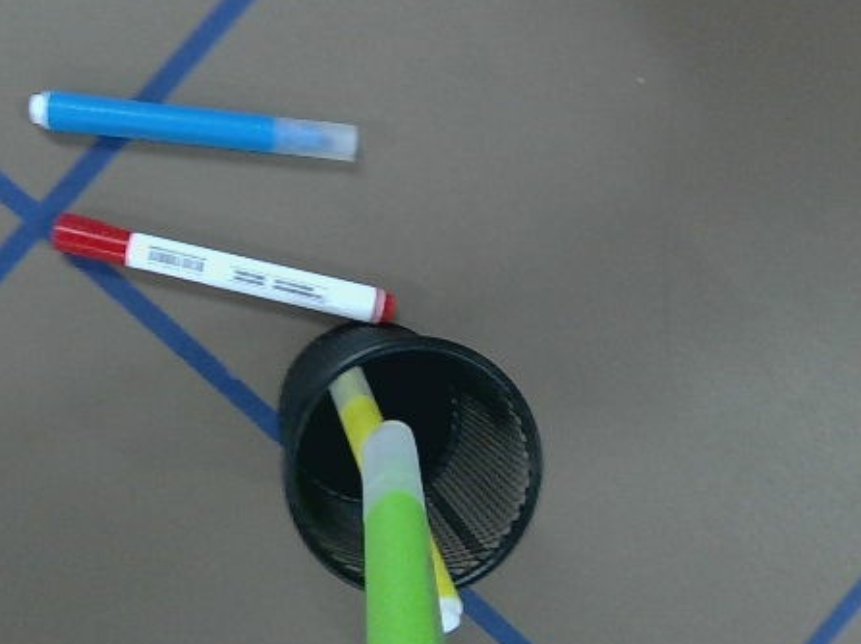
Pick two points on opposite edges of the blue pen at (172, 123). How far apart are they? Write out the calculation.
Physical span: about 13.3 cm
Opposite edges: (30, 108), (357, 144)
Span in pixels = sqrt((357 - 30)^2 + (144 - 108)^2) = 329 px
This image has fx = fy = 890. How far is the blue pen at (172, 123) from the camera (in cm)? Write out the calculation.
Depth = focal length * physical span / span in pixels = 890 * 13.3 / 329 = 36.0 cm
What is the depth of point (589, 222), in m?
0.402
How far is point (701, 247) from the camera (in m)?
0.409
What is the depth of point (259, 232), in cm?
38.4
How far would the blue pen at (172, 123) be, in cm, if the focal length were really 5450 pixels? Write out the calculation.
Depth = focal length * physical span / span in pixels = 5450 * 13.3 / 329 = 220.3 cm
